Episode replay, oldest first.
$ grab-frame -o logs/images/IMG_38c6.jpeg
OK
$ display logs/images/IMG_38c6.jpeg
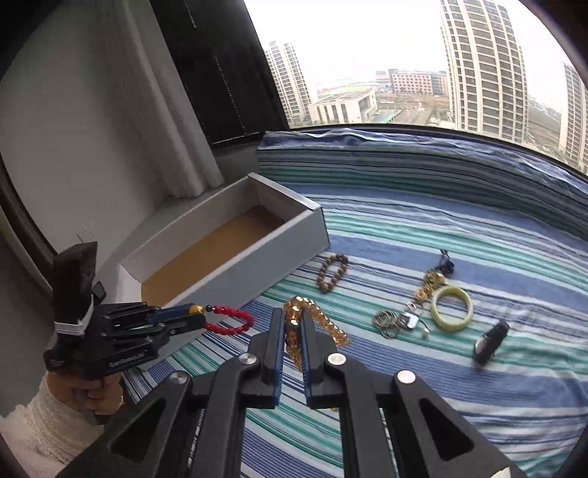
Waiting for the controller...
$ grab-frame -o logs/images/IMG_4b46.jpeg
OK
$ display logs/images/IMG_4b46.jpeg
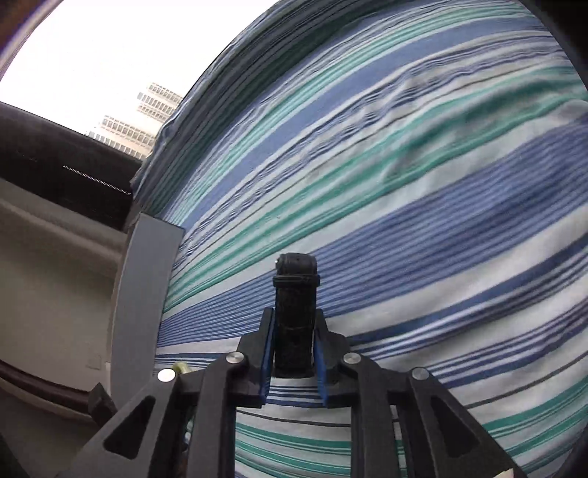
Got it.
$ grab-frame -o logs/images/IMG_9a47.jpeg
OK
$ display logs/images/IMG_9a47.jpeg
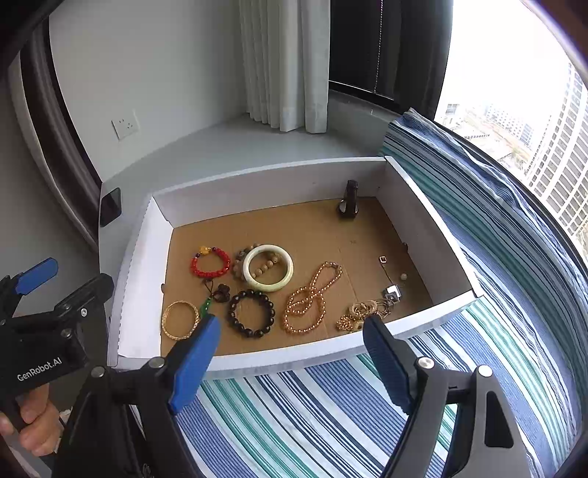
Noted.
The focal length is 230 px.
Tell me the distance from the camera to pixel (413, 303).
about 317 mm
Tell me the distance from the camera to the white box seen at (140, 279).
about 277 mm
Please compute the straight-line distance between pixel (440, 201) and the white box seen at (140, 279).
about 651 mm
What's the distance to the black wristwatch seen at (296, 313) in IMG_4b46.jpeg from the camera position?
about 100 mm
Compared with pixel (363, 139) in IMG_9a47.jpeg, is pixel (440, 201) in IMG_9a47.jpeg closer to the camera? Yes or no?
yes
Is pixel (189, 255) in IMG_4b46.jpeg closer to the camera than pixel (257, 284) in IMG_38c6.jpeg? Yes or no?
yes
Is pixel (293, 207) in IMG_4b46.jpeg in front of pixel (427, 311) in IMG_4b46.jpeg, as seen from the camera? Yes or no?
no
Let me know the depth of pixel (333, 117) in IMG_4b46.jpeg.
about 194 mm
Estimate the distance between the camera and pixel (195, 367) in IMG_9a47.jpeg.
about 76 mm
